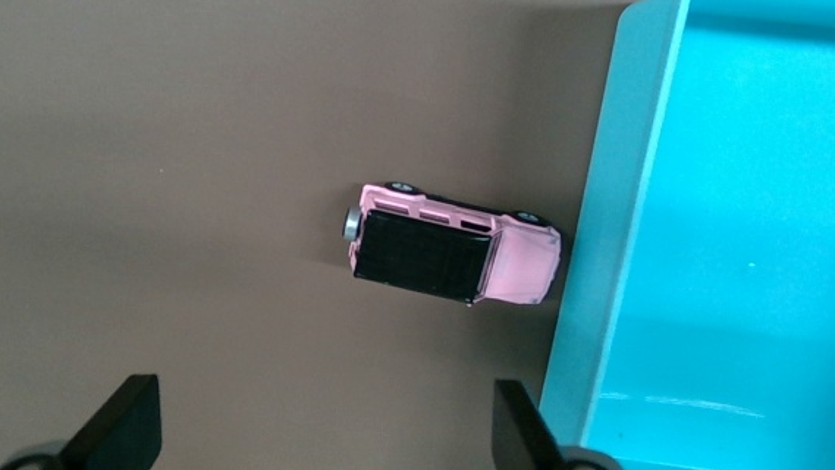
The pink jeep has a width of 2.2 inches.
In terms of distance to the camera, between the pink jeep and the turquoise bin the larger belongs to the turquoise bin.
